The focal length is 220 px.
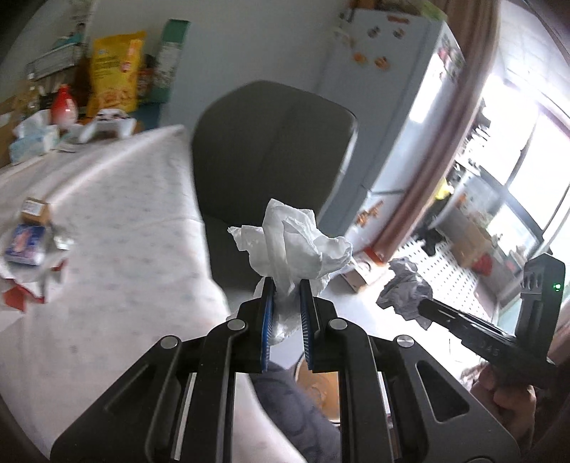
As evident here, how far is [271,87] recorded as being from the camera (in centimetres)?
55.0

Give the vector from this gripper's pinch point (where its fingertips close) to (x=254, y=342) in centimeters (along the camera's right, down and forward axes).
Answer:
(-1.1, 0.7, -5.8)

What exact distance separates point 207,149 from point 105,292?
53.8 centimetres

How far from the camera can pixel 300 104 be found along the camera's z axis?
0.521 meters

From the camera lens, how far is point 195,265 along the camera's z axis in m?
0.215

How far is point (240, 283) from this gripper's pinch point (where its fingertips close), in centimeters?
44.2

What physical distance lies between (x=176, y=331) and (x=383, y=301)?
0.206 metres

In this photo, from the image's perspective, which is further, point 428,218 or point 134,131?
point 428,218

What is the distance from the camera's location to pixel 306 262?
118mm

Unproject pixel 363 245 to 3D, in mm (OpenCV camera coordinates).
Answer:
(479, 106, 1280)

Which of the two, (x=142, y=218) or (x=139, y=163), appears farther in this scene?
(x=139, y=163)

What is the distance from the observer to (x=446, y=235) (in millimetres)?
2223

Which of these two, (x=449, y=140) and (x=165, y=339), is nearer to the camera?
(x=165, y=339)

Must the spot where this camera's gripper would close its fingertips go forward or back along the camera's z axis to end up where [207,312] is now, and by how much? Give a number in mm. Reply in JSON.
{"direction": "forward", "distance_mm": 51}

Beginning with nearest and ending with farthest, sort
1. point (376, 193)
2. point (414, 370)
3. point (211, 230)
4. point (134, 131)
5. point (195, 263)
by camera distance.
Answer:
point (414, 370)
point (195, 263)
point (134, 131)
point (211, 230)
point (376, 193)

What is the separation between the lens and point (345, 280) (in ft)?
4.085

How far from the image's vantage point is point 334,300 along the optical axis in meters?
1.114

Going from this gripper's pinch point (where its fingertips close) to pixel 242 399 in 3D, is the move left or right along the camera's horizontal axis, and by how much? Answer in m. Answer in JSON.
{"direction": "left", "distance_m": 0.034}

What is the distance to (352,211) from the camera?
0.963 metres

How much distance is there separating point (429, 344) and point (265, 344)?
1478 millimetres

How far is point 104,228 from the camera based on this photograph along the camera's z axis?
0.651 ft

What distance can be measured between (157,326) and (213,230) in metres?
0.521

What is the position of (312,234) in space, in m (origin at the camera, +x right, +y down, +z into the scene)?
(0.016, 0.003, 0.128)

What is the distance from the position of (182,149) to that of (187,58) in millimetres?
586

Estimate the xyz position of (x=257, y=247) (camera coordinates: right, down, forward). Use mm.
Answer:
(-16, 11, 128)

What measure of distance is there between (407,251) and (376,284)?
643mm

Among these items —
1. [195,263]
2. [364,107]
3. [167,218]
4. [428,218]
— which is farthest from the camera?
[428,218]
